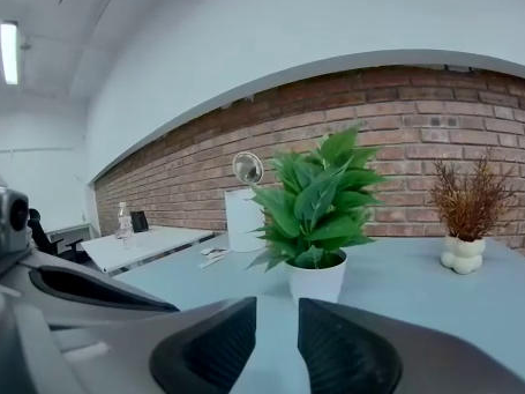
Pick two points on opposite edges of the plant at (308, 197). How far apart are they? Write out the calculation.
Physical size ~ 15.5 cm
Opposite edges: (254, 197), (375, 199)
Apparent size = sqrt((375 - 254)**2 + (199 - 197)**2) = 121 px
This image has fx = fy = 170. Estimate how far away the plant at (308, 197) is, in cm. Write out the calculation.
Distance from the camera = focal length * physical size / apparent size = 170 * 15.5 / 121 = 21.8 cm
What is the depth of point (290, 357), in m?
0.18
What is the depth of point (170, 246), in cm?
71.7
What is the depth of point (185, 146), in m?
0.97
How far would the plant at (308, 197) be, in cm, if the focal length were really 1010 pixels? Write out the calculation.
Distance from the camera = focal length * physical size / apparent size = 1010 * 15.5 / 121 = 129.4 cm
